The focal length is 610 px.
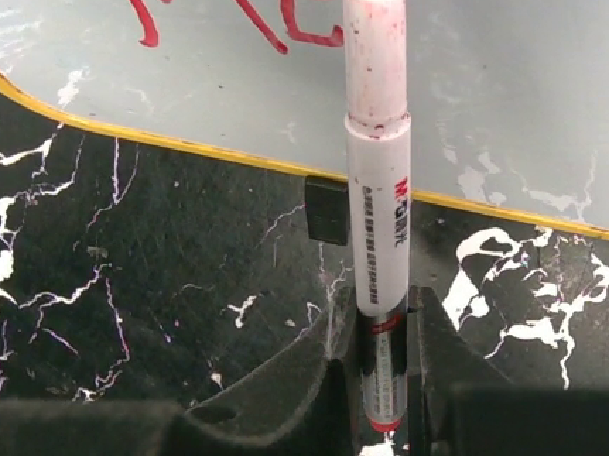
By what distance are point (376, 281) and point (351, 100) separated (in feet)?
0.124

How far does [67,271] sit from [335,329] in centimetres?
18.2

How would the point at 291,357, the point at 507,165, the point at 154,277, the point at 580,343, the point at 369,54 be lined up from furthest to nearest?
the point at 154,277 > the point at 580,343 > the point at 507,165 > the point at 291,357 > the point at 369,54

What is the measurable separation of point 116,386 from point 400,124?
0.747 feet

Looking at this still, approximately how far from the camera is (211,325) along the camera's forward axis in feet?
0.837

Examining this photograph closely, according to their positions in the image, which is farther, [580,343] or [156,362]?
[156,362]

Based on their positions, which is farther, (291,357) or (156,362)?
(156,362)

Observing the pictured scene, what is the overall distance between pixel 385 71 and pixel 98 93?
0.105 m

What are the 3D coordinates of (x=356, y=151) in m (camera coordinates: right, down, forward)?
(0.008, -0.011, 0.088)

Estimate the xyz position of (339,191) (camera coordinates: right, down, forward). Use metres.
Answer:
(0.011, -0.011, 0.183)

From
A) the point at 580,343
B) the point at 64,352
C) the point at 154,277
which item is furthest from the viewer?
the point at 64,352

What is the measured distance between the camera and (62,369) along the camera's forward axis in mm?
282

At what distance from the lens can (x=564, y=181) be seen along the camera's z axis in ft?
0.485

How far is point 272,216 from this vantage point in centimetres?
23.3

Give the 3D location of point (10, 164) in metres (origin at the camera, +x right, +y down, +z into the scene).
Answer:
(-0.110, -0.024, 0.257)

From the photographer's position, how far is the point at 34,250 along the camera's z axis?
0.875 feet

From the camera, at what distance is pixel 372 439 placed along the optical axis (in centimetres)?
25.3

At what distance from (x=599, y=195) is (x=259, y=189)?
123mm

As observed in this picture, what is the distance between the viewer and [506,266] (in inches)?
8.37

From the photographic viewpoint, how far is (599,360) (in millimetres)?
213

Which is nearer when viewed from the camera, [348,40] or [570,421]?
[570,421]

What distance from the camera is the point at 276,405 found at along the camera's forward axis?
0.078m

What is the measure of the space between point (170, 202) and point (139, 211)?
0.045 feet
